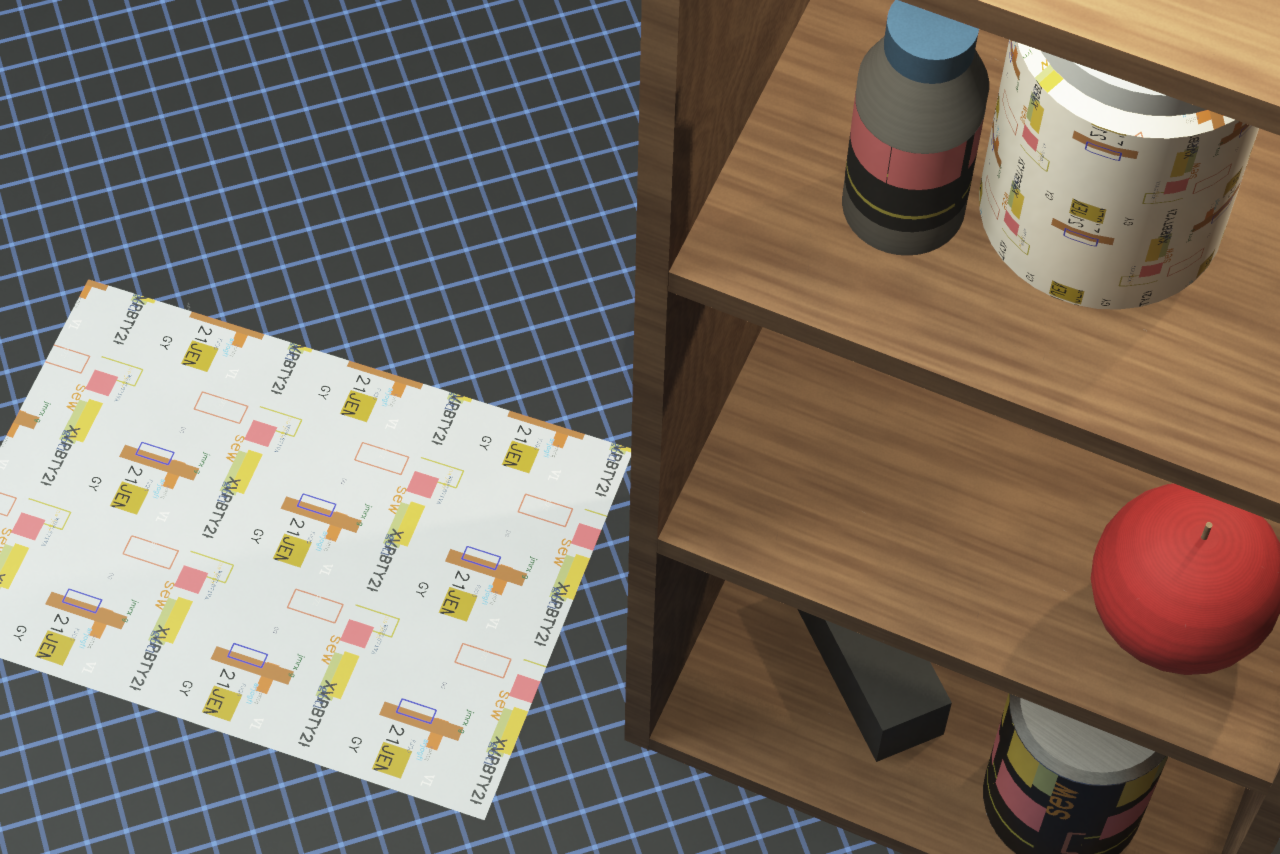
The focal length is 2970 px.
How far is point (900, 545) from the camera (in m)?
1.216
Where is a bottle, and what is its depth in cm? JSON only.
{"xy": [914, 132], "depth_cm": 98.2}
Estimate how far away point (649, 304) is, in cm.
106.3
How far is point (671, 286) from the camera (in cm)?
104.8
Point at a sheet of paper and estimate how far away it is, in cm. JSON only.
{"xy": [292, 545], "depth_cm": 145.3}
